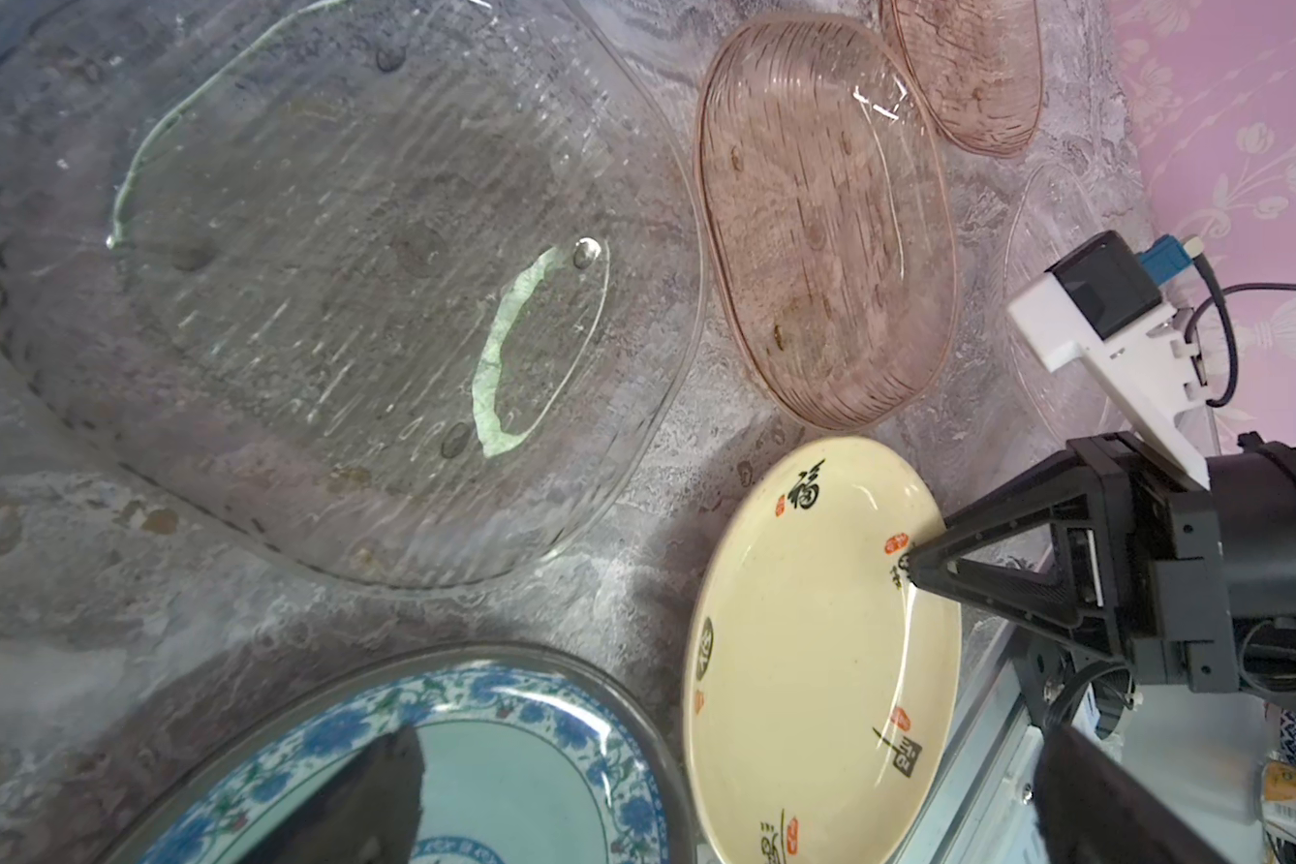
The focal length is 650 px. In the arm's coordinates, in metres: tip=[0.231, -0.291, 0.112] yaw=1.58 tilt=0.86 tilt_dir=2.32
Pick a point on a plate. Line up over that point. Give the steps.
Plate: at (822, 668)
Spot straight below the gripper: (469, 623)
Offset right in the picture ≈ 0.136 m
Offset up in the picture ≈ -0.039 m
Picture right, in the arm's axes = (cos(yaw), sin(yaw)) = (cos(1.58), sin(1.58)) = (-0.009, 1.000)
Picture up, in the arm's axes = (-sin(yaw), cos(yaw)) = (-1.000, -0.009)
Move = offset right * picture right + offset up * picture up = 0.136 * (-0.009, 1.000) + (-0.039) * (-1.000, -0.009) = (0.038, 0.136) m
New position = tip + move = (0.231, -0.291) + (0.038, 0.136) = (0.269, -0.155) m
Length of the move = sqrt(0.038^2 + 0.136^2) = 0.141 m
Already lined up (within 0.02 m)? 0.141 >= 0.02, so no
